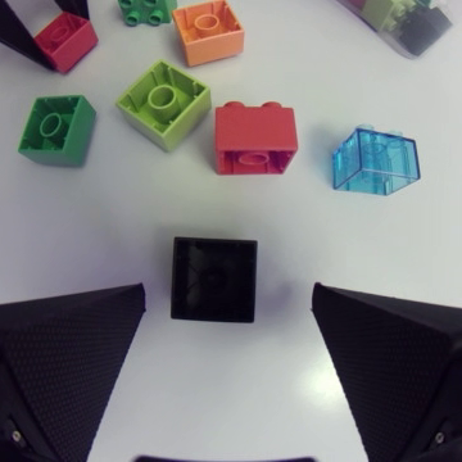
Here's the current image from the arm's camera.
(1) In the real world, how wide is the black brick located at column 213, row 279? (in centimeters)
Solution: About 3.1 cm.
